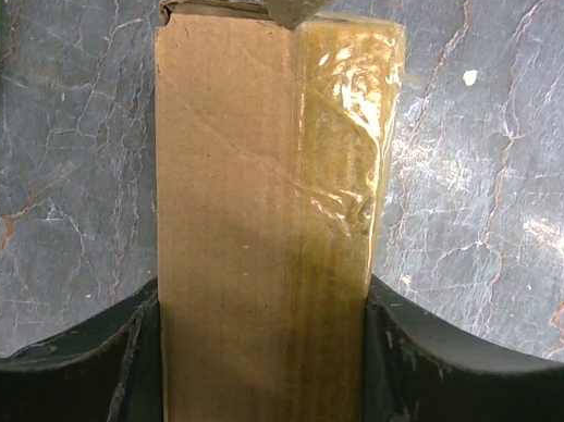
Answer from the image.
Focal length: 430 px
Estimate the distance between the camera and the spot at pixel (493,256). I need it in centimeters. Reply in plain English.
21 centimeters.

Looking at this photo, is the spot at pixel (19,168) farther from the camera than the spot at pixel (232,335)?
Yes

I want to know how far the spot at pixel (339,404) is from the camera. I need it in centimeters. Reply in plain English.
Roughly 11 centimeters.

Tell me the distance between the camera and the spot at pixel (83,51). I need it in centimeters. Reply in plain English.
The spot at pixel (83,51) sits about 17 centimeters away.

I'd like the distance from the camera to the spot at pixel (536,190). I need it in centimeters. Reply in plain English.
It's 21 centimeters away.

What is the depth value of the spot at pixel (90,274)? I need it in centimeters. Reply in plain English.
Depth: 19 centimeters.

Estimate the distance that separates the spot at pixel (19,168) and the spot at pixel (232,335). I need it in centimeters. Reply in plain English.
I'd say 13 centimeters.

